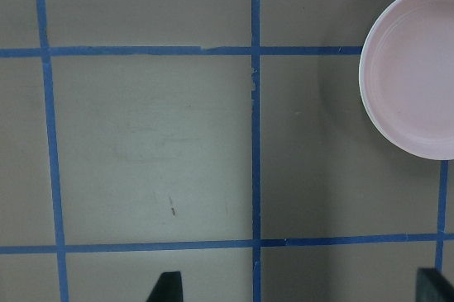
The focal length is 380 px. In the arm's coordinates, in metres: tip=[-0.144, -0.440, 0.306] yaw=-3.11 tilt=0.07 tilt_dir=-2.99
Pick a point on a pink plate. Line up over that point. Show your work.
Pink plate: at (443, 77)
Spot straight below the gripper: (260, 160)
Offset right in the picture ≈ 0.227 m
Offset up in the picture ≈ 0.097 m
Picture right, in the arm's axes = (cos(yaw), sin(yaw)) = (cos(-3.11), sin(-3.11)) = (-1.000, -0.032)
Picture up, in the arm's axes = (-sin(yaw), cos(yaw)) = (0.032, -1.000)
Move = offset right · picture right + offset up · picture up = 0.227 · (-1.000, -0.032) + 0.097 · (0.032, -1.000) = (-0.224, -0.104) m
Goal = tip + move = (-0.144, -0.440) + (-0.224, -0.104) = (-0.368, -0.544) m
Distance to move = √((-0.224)² + (-0.104)²) = 0.247 m
Lined up before the move (within 0.02 m)? 0.247 ≥ 0.02, so no
